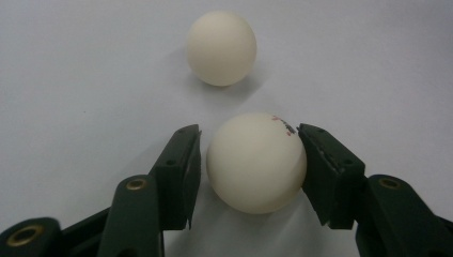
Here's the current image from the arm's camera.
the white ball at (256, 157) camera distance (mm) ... 68
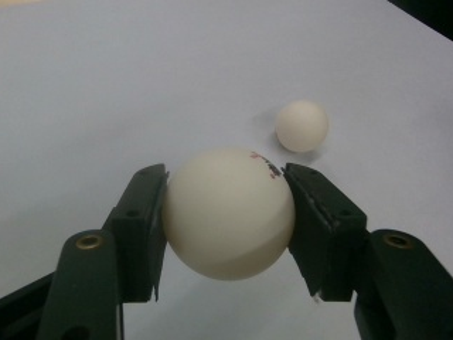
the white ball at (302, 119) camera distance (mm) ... 218
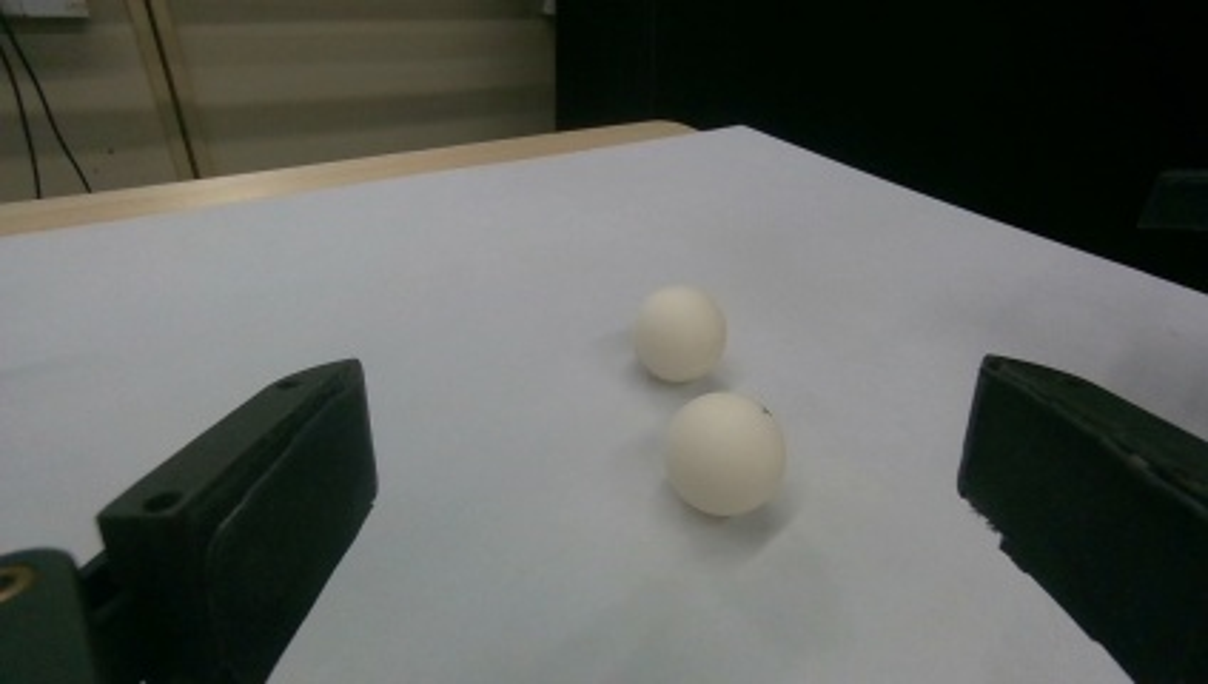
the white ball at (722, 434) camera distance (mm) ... 187
